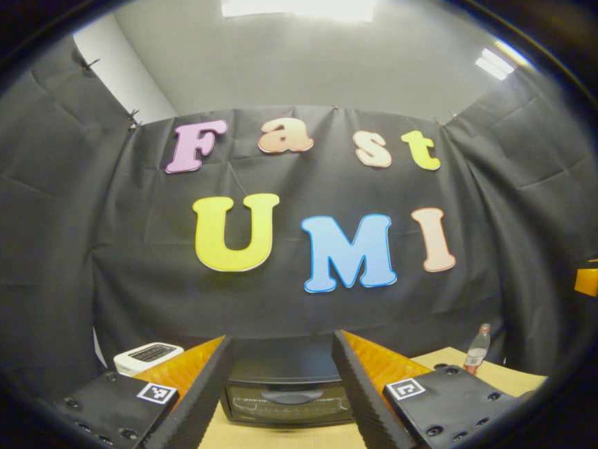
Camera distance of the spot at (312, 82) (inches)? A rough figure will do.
71 inches
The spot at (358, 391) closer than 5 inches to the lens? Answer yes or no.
yes
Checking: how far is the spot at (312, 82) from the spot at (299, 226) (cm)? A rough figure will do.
190 centimeters
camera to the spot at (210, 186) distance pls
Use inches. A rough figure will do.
36 inches
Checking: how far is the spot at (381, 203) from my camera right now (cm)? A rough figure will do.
94 centimeters
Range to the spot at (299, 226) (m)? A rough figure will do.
0.86 meters
